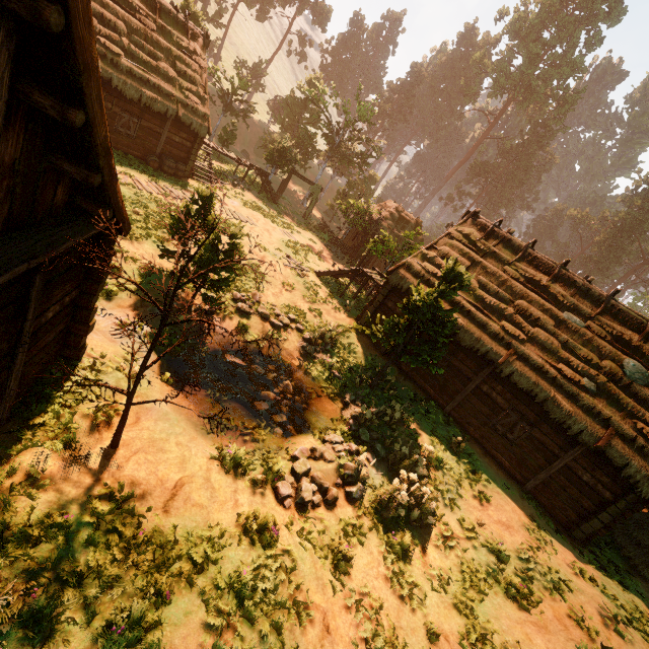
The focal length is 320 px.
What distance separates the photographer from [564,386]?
40.0ft

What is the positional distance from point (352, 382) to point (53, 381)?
392 inches

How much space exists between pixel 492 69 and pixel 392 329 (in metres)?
63.0

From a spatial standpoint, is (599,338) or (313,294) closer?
(599,338)

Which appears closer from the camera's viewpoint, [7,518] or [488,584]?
[7,518]

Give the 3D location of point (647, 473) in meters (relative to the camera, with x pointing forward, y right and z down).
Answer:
(10.65, 10.60, 4.87)

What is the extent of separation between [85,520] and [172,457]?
1.91 m

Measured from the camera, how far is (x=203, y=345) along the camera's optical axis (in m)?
11.3

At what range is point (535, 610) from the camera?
7.96m

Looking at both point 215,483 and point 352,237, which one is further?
point 352,237

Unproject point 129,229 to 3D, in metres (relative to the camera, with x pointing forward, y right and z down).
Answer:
(7.07, -4.25, -2.07)

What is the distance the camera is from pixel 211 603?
5.29 meters

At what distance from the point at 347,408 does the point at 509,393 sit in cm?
662

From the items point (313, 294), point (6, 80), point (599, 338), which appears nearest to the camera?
point (6, 80)

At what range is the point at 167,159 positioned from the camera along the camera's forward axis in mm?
19328

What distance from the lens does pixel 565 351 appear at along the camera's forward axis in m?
13.1

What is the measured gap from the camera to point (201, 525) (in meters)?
6.42

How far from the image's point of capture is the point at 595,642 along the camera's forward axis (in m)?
7.49

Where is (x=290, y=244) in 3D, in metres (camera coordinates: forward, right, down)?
(22.38, -2.34, -5.49)

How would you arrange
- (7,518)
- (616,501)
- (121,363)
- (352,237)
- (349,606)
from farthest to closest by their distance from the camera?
(352,237), (616,501), (121,363), (349,606), (7,518)

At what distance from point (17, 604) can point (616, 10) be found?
7916cm

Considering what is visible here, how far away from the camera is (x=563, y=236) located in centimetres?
7894

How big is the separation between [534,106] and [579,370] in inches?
2720
